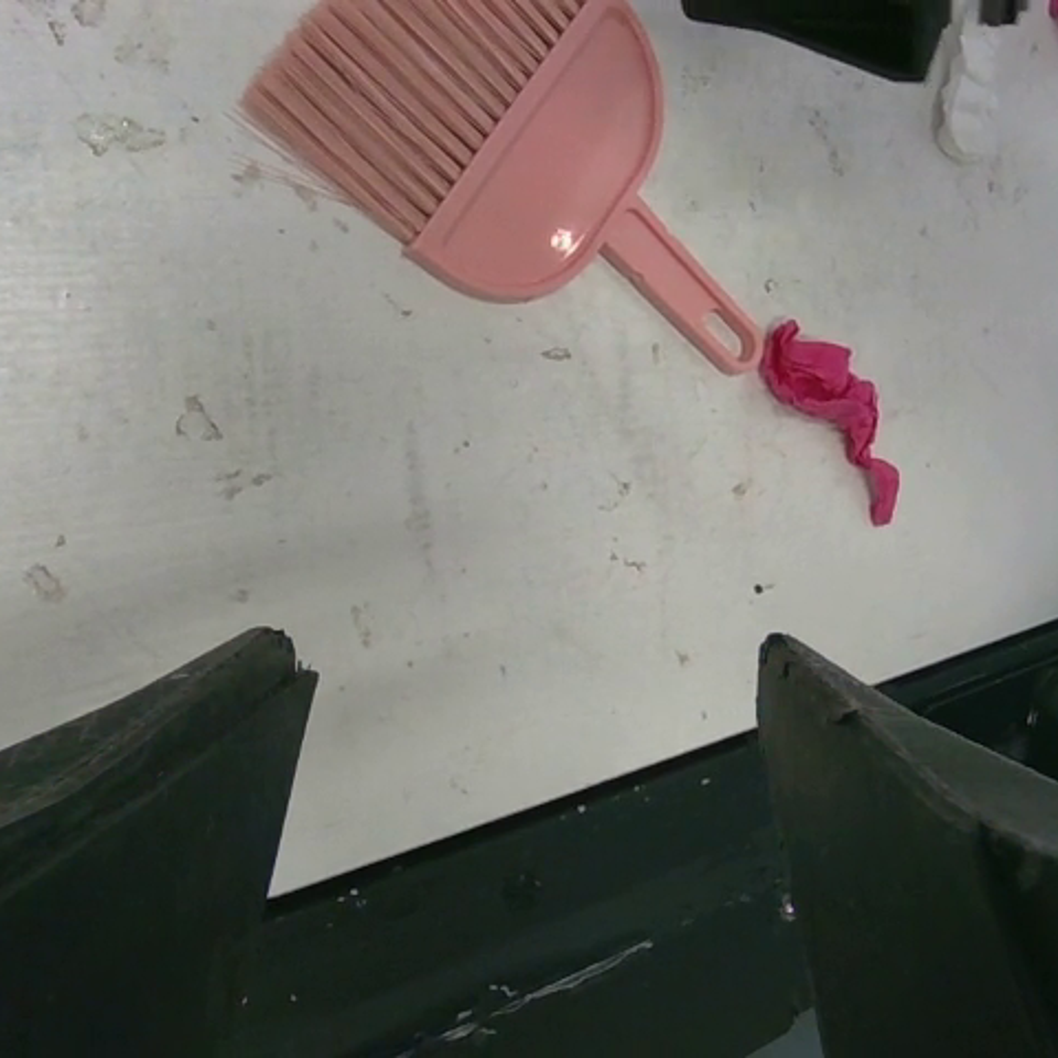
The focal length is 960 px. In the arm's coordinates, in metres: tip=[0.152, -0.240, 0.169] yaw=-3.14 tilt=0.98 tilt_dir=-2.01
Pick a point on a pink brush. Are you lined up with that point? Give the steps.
Pink brush: pixel (468, 109)
Going straight down, the gripper lands at: (260, 578)
Error right in the picture ≈ 0.065 m
Error up in the picture ≈ 0.150 m
Picture right, in the arm's axes = (cos(yaw), sin(yaw)) = (cos(-3.14), sin(-3.14)) = (-1.000, -0.002)
Picture up, in the arm's axes = (-sin(yaw), cos(yaw)) = (0.002, -1.000)
Move = error right * picture right + error up * picture up = 0.065 * (-1.000, -0.002) + 0.150 * (0.002, -1.000) = (-0.065, -0.150) m
Goal = tip + move = (0.152, -0.240) + (-0.065, -0.150) = (0.087, -0.390) m
Length of the move = sqrt((-0.065)^2 + (-0.150)^2) = 0.163 m
Lined up (within 0.02 m)? 0.163 >= 0.02, so no
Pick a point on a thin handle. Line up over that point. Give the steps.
Thin handle: pixel (642, 252)
Going straight down, the gripper lands at: (260, 578)
Error right in the picture ≈ 0.135 m
Error up in the picture ≈ 0.114 m
Picture right, in the arm's axes = (cos(yaw), sin(yaw)) = (cos(-3.14), sin(-3.14)) = (-1.000, -0.002)
Picture up, in the arm's axes = (-sin(yaw), cos(yaw)) = (0.002, -1.000)
Move = error right * picture right + error up * picture up = 0.135 * (-1.000, -0.002) + 0.114 * (0.002, -1.000) = (-0.135, -0.114) m
Goal = tip + move = (0.152, -0.240) + (-0.135, -0.114) = (0.017, -0.354) m
Length of the move = sqrt((-0.135)^2 + (-0.114)^2) = 0.177 m
Lined up already (within 0.02 m)? 0.177 >= 0.02, so no
